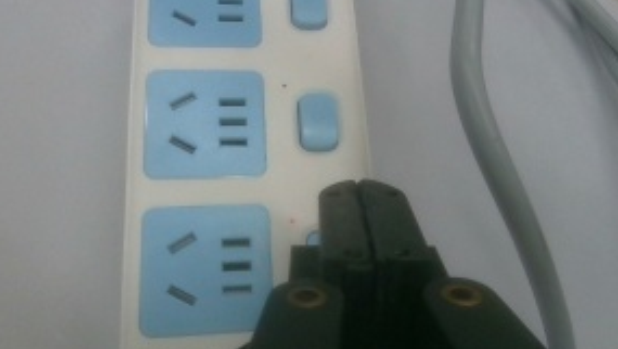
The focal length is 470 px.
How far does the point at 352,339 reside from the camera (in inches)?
3.10

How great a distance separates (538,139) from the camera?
19.0 cm

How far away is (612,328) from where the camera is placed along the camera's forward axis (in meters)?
0.170

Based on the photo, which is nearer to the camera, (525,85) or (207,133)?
(207,133)

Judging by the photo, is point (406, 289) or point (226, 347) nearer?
point (406, 289)

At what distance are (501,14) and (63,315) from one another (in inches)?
8.12

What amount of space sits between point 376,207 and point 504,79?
131 millimetres

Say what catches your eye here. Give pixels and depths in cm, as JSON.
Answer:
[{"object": "strip", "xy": [183, 198], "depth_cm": 13.0}]

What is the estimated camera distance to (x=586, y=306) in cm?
17.1

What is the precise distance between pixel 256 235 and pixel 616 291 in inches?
5.57

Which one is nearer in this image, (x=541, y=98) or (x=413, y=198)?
(x=413, y=198)

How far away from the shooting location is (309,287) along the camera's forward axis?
0.074m

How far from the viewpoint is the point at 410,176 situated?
17.6 cm

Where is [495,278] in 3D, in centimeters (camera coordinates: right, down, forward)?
(6.8, 3.8, 16.9)

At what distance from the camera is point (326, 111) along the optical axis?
0.142 m

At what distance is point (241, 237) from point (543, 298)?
0.081 meters

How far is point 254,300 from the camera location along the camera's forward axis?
0.407 feet

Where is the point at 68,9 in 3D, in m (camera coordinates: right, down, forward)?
(-0.088, -0.060, 0.175)
